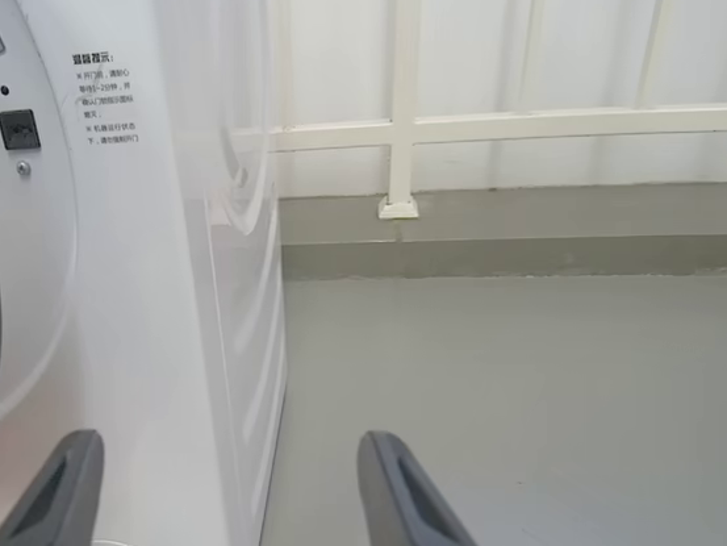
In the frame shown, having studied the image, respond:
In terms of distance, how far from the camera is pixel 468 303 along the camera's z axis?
109.0 centimetres

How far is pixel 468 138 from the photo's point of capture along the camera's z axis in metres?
1.14

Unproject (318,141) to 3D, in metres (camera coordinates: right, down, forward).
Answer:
(-0.075, -0.219, 1.119)

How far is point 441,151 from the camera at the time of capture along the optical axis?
125.0 centimetres

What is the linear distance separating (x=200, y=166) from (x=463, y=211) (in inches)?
34.18

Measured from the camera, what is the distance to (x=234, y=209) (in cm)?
49.2

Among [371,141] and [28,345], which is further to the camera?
[371,141]

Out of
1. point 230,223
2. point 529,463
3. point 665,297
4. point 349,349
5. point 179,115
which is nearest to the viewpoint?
point 179,115

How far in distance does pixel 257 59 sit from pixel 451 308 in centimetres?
58.7

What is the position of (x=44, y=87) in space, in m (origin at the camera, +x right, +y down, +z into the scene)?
(-0.170, -0.102, 0.331)

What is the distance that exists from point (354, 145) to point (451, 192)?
9.66 inches

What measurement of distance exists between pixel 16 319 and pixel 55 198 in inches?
3.81

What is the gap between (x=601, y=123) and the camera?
1.16 meters

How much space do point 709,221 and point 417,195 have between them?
45.6cm

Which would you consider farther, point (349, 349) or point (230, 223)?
point (349, 349)

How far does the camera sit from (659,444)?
78.5 centimetres

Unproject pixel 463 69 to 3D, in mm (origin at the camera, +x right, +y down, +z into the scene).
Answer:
(157, -329, 1149)

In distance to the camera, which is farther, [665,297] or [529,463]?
[665,297]

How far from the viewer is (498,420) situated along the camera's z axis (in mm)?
817

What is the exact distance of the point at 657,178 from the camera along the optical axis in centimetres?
129.8

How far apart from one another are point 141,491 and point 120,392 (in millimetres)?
90

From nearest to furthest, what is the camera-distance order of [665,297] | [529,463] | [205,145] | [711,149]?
[205,145]
[529,463]
[665,297]
[711,149]

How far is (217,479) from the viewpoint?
43.2cm
